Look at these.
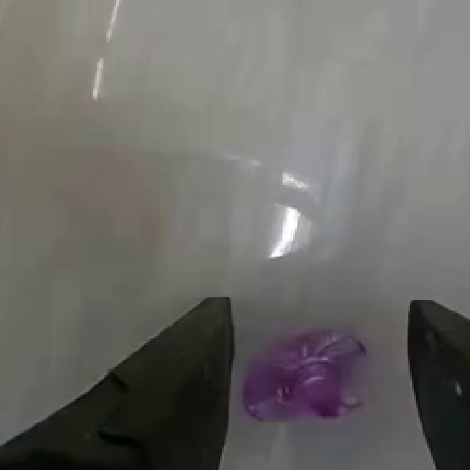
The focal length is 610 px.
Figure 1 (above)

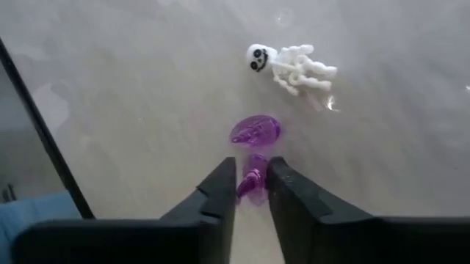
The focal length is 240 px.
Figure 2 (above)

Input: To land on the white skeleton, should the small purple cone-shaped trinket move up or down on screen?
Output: up
